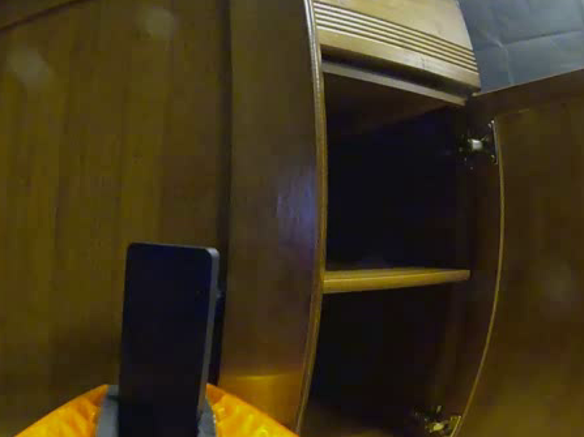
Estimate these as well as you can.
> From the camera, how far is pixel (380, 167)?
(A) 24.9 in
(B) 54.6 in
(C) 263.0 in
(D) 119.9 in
A
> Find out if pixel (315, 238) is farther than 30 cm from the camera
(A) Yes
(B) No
B
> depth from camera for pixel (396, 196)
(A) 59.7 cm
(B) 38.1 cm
A
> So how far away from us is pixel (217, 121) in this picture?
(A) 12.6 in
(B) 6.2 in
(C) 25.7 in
B
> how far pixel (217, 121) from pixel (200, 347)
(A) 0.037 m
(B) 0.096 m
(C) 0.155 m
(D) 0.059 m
B
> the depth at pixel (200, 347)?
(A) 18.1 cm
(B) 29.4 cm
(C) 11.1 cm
C
